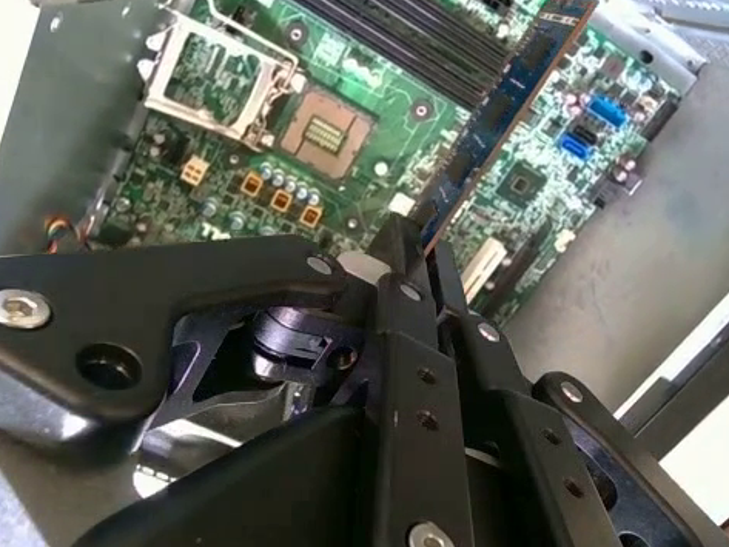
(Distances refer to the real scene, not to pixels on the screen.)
Between the spot at pixel (145, 93) and the spot at pixel (248, 76), the distance is 5.8 cm.
Of the spot at pixel (325, 379) and the spot at pixel (145, 93), the lower depth value goes to the spot at pixel (325, 379).
Depth-wise, of the spot at pixel (51, 134) and the spot at pixel (248, 76), the nearer is the spot at pixel (51, 134).
In camera coordinates, the spot at pixel (251, 127) has a depth of 32.5 cm.
The depth of the spot at pixel (99, 16) is 22.1 cm.
